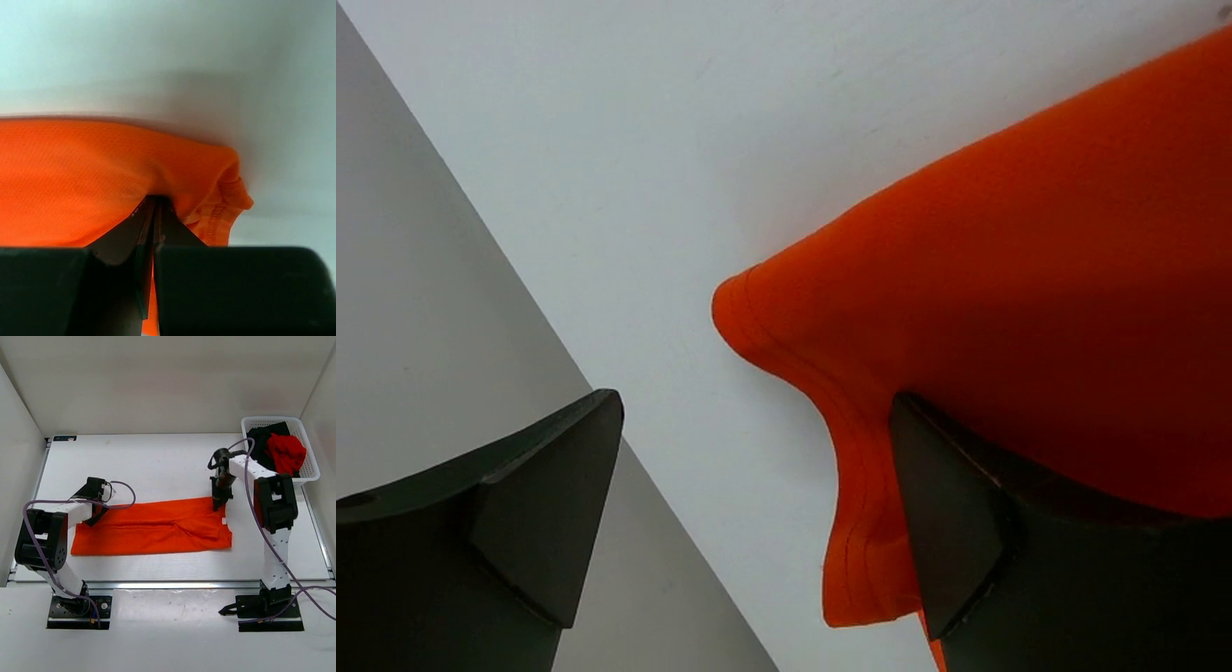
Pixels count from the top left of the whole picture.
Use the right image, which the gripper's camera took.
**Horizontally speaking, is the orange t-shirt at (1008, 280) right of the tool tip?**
Yes

